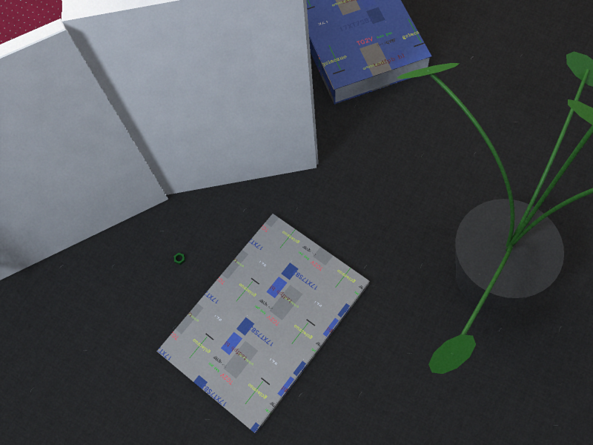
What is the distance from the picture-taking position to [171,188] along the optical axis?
32.74 inches

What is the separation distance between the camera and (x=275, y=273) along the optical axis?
77.9 centimetres

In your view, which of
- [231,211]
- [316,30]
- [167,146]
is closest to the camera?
[167,146]

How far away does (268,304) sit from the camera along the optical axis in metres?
0.764

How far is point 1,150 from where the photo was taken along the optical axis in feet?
2.013

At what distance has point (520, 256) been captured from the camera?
67.2 centimetres

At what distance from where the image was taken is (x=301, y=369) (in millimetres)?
731

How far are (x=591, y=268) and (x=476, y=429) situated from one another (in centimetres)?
24.5

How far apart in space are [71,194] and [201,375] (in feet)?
0.850

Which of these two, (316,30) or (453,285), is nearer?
(453,285)

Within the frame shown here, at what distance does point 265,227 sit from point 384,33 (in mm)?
324

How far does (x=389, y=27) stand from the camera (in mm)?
884

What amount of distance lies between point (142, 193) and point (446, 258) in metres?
0.391

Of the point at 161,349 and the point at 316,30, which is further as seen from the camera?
the point at 316,30

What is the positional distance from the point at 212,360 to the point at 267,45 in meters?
0.368

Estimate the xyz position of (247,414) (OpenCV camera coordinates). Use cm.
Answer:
(-5.6, 21.8, 71.5)

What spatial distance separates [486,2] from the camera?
93.4cm

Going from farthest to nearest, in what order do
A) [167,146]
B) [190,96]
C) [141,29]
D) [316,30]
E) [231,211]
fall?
[316,30], [231,211], [167,146], [190,96], [141,29]

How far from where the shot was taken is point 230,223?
2.697 feet

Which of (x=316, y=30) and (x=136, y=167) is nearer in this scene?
(x=136, y=167)

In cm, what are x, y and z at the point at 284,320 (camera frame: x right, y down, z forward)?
(-1.5, 11.7, 75.5)

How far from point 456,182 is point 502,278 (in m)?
0.195

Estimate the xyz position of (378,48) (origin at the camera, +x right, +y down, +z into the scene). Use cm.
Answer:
(11.3, -24.1, 87.1)
